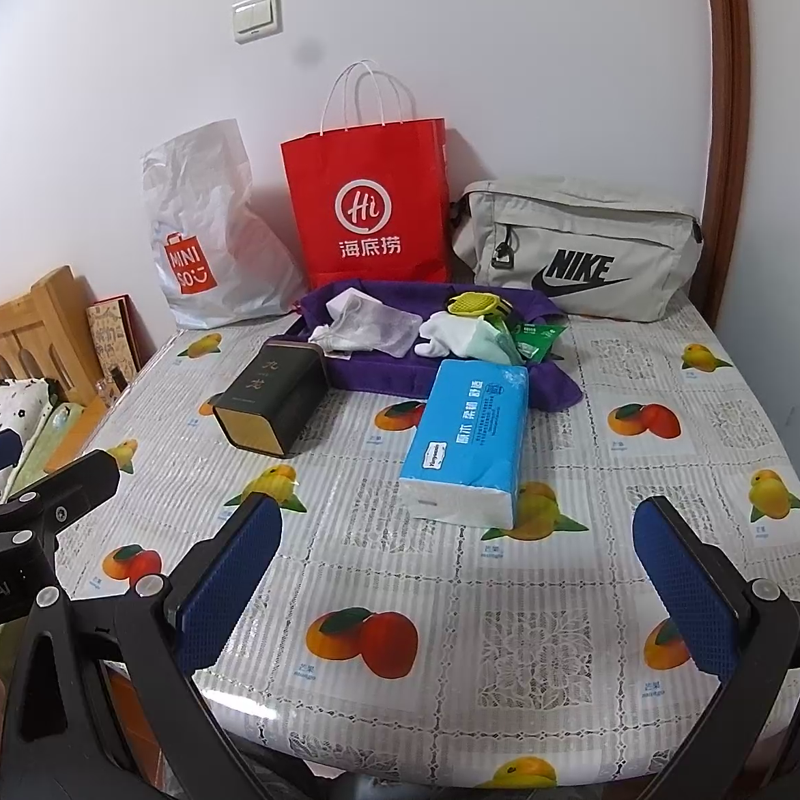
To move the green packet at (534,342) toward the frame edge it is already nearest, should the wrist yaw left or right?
left
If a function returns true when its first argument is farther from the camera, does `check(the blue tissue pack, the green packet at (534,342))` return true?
no
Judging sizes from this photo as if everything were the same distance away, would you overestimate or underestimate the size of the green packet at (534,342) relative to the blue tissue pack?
underestimate
